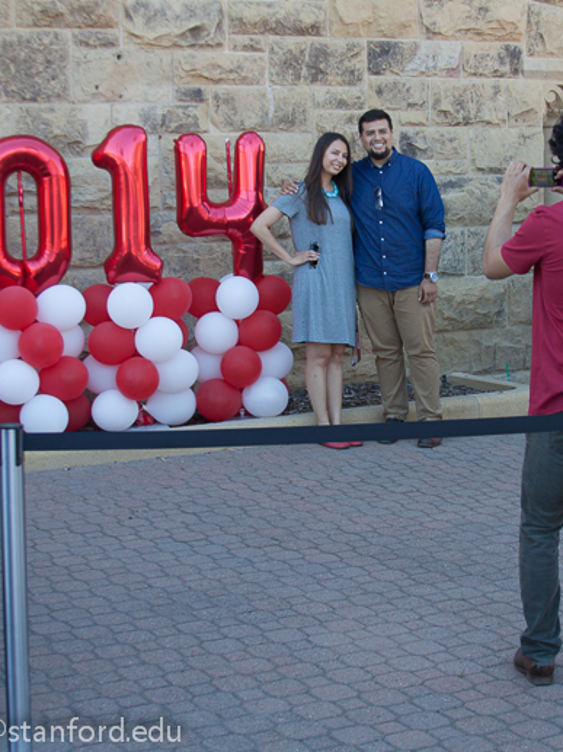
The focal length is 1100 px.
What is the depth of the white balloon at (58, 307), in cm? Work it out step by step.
Edge pixels: (37, 306), (86, 307)
Real size: about 28.3 cm
Size in the image = sqrt((86 - 37)^2 + (307 - 306)^2) = 49 px
Distance = focal length * real size / size in the image = 1100 * 28.3 / 49 = 635.3 cm
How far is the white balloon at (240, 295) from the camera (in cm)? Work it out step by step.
Edge pixels: (237, 275), (237, 320)
Real size: about 27.8 cm
Size in the image = 320 - 275 = 45 px
Distance = focal length * real size / size in the image = 1100 * 27.8 / 45 = 679.6 cm
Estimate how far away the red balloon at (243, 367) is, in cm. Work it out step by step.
Edge pixels: (240, 345), (240, 389)
Real size: about 27.8 cm
Size in the image = 389 - 345 = 44 px
Distance = focal length * real size / size in the image = 1100 * 27.8 / 44 = 695.0 cm
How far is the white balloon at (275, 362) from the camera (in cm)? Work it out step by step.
Edge pixels: (280, 341), (280, 379)
Real size: about 24.9 cm
Size in the image = 379 - 341 = 38 px
Distance = focal length * real size / size in the image = 1100 * 24.9 / 38 = 720.8 cm
